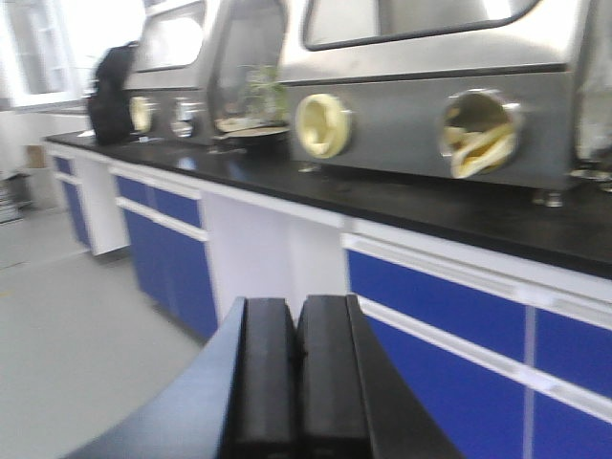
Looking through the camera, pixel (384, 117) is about 0.99 metres away.
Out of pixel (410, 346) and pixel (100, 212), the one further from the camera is pixel (100, 212).
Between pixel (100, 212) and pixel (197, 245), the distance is 1.35 metres.
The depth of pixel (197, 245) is 1.60 metres.
